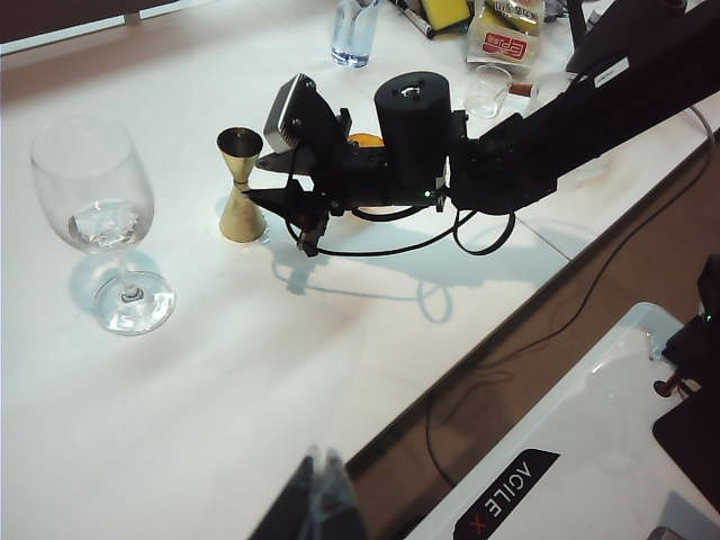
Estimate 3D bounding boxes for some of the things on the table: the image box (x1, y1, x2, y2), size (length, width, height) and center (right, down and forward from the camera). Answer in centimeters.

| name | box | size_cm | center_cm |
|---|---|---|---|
| clear wine glass | [30, 117, 176, 335] | [7.2, 7.2, 19.7] | [-21.1, -2.4, 44.3] |

